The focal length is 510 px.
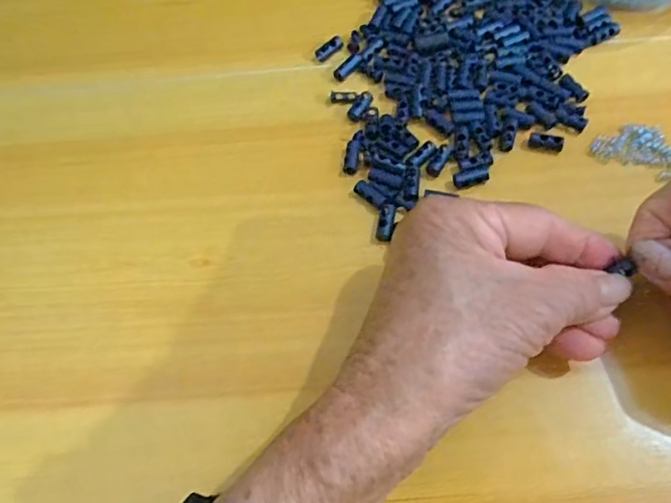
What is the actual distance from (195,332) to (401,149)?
14.2 cm

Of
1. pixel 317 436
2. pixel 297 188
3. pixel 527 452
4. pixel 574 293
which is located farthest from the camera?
pixel 297 188

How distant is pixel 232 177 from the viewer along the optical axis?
0.291 meters

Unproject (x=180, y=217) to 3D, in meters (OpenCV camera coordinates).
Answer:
(-0.083, -0.019, 0.284)

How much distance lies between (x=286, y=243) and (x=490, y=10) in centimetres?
19.7

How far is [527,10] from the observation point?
0.310 m

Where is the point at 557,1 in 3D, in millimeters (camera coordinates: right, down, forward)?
(140, -158, 310)

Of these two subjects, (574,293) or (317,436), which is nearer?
(317,436)

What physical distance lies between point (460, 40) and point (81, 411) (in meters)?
0.283

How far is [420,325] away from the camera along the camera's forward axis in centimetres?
16.8

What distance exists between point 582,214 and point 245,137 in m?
0.191

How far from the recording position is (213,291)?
0.261 m

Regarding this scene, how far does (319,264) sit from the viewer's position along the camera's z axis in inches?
10.21

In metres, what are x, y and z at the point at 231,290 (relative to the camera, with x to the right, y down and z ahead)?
(-0.052, 0.020, 0.260)

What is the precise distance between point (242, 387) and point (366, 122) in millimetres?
156

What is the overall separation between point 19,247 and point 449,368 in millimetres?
239

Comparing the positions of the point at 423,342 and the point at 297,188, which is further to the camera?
the point at 297,188

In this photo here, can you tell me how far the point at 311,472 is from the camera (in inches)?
6.28

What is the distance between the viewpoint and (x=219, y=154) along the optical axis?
0.973 feet

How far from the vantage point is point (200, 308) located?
0.256 meters

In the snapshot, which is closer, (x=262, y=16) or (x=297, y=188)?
(x=297, y=188)

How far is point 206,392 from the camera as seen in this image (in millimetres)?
235

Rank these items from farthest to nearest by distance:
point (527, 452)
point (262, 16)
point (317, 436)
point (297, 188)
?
1. point (262, 16)
2. point (297, 188)
3. point (527, 452)
4. point (317, 436)
